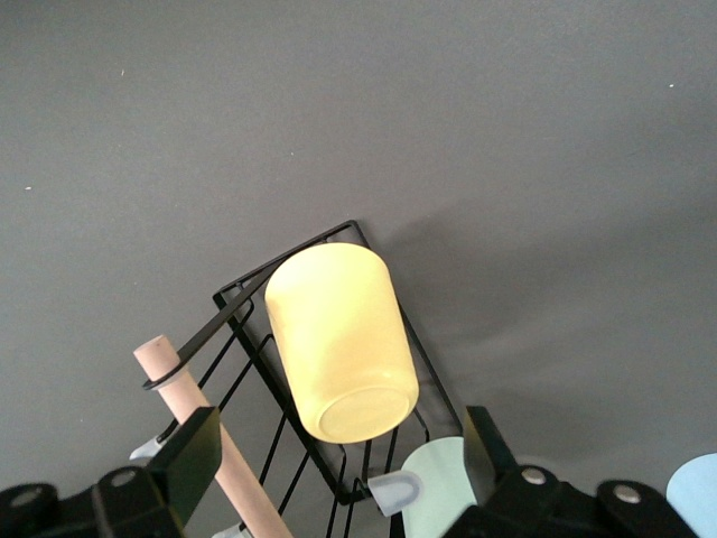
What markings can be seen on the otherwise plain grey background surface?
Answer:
It has a few tiny white specks scattered across it.
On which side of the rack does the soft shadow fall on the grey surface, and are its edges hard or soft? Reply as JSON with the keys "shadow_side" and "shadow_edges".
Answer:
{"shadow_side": "right", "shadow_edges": "soft"}
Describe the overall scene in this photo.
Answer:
A yellow cup hangs upside down on a black wire rack that has a pinkish wooden rod at one side. The rack stands on a plain grey surface, with black gripper fingers reaching in from the bottom edge. Parts of a pale green object and a light blue object show near the bottom and the lower right.
Do you know how wide the yellow cup at (340,340) is in millimeters?
Answer:
~62 millimeters
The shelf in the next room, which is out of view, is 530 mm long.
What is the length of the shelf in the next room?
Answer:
530 mm
